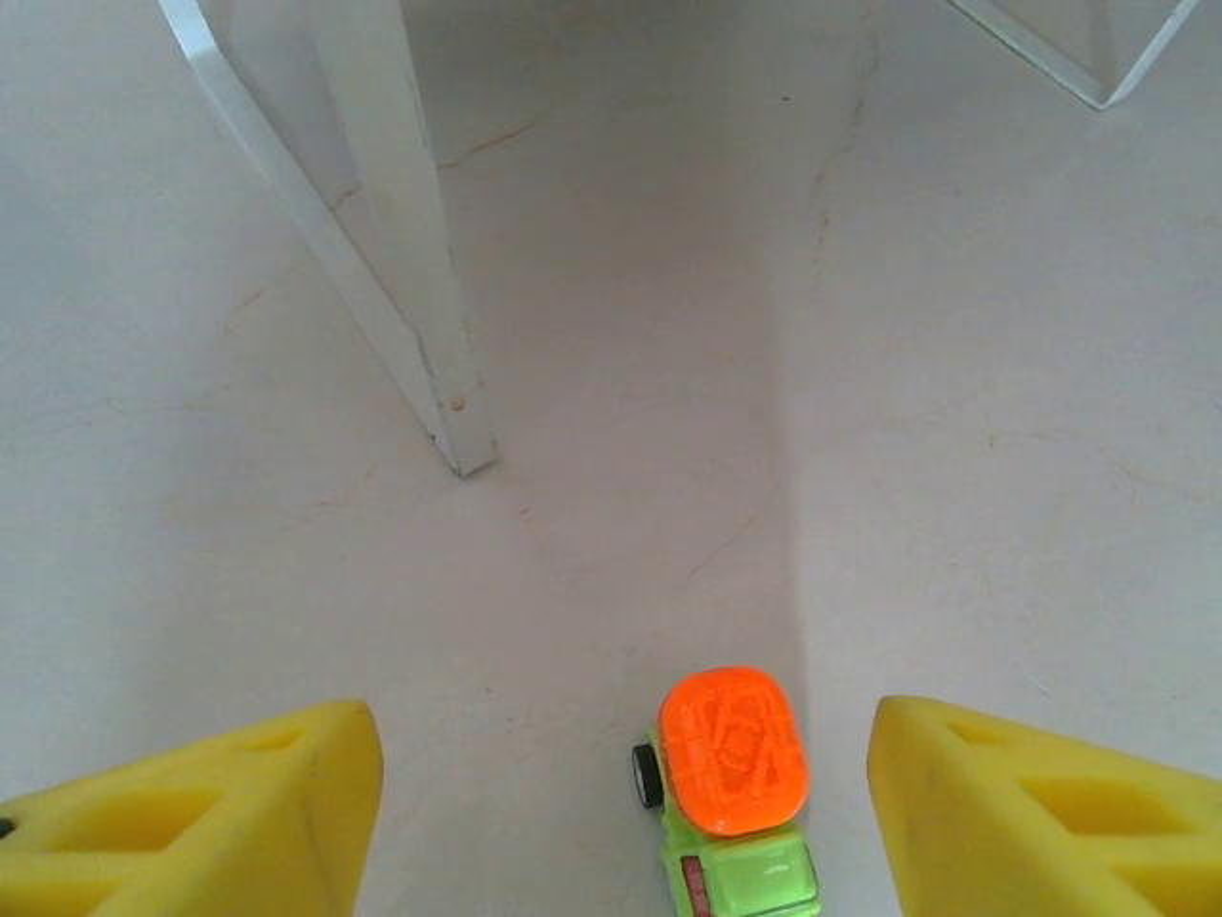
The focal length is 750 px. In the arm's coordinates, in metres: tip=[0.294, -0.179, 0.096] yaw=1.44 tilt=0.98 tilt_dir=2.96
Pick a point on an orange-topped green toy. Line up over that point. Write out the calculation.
Orange-topped green toy: at (722, 772)
Where the gripper would land: (595, 804)
Offset right in the picture ≈ 0.022 m
Offset up in the picture ≈ 0.002 m
Picture right, in the arm's axes = (cos(yaw), sin(yaw)) = (cos(1.44), sin(1.44)) = (0.130, 0.991)
Picture up, in the arm's axes = (-sin(yaw), cos(yaw)) = (-0.991, 0.130)
Move = offset right × picture right + offset up × picture up = 0.022 × (0.130, 0.991) + 0.002 × (-0.991, 0.130) = (0.001, 0.022) m
Goal = tip + move = (0.294, -0.179) + (0.001, 0.022) = (0.295, -0.157) m
Distance to move = √(0.001² + 0.022²) = 0.022 m
Lined up already (within 0.02 m)? 0.022 ≥ 0.02, so no
